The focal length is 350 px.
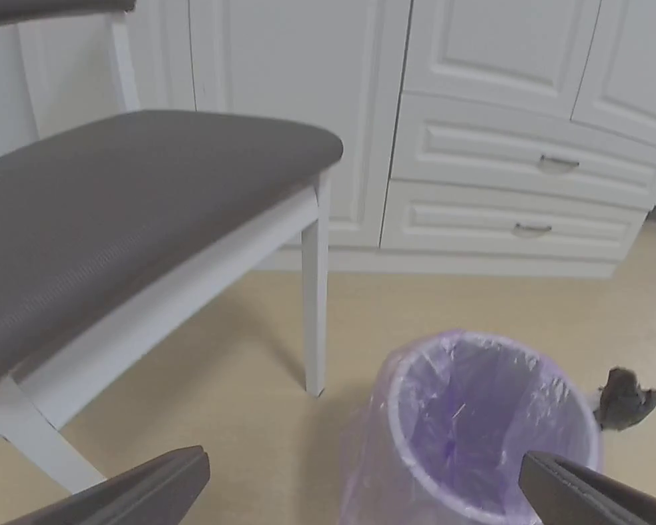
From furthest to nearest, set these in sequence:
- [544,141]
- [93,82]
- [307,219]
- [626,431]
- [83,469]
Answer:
[544,141] > [93,82] > [626,431] > [307,219] > [83,469]

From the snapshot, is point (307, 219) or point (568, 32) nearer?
point (307, 219)

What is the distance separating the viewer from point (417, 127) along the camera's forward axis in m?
0.668

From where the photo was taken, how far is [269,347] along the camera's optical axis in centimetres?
68.0

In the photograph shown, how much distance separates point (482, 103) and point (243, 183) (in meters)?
0.606

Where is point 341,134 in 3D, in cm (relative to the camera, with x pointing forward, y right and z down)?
(68.5, 2.4, -26.1)

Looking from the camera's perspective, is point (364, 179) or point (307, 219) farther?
point (364, 179)

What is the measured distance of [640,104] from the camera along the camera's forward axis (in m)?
0.597

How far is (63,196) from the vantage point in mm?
211

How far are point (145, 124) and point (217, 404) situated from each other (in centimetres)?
45.2

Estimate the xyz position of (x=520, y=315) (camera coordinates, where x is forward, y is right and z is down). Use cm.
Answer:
(77.3, 47.5, 12.7)

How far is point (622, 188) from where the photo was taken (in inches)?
28.30

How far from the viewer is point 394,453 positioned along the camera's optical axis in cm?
27.6

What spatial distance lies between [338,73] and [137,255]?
0.578 m

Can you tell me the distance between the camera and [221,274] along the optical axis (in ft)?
0.887

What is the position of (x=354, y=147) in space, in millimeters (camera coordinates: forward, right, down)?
(704, 52, -239)

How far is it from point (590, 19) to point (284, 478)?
40.57 inches

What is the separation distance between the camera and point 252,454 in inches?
19.40

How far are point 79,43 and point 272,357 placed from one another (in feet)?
2.440

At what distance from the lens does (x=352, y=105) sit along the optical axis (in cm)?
64.8

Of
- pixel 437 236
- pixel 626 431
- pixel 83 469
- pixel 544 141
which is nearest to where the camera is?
pixel 83 469

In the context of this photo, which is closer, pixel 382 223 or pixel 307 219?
pixel 307 219

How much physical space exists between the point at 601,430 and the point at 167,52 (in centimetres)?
107.2
